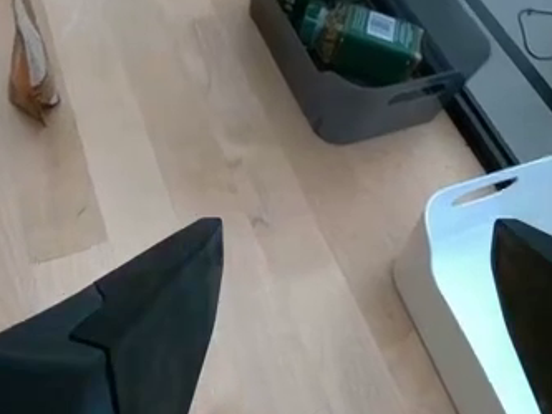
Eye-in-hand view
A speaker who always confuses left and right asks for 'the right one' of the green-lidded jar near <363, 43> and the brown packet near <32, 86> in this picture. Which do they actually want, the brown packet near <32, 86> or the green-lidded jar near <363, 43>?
the brown packet
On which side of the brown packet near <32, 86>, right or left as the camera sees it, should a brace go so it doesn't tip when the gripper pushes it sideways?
left
